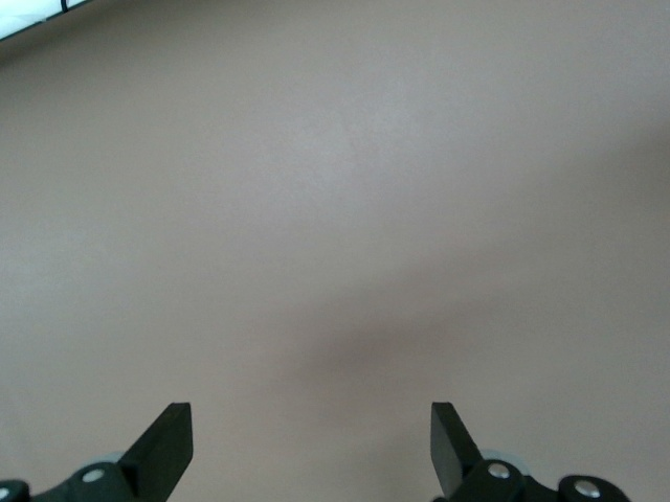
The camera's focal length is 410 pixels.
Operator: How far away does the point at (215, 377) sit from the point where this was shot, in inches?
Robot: It's roughly 23.5in from the lens.
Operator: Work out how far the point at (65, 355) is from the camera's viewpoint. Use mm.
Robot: Somewhere near 611mm.
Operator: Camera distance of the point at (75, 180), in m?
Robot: It's 0.570m away.
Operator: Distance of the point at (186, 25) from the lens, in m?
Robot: Maybe 0.528m.
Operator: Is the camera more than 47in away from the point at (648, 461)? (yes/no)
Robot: no
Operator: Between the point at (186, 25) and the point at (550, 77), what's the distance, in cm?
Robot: 47.1cm
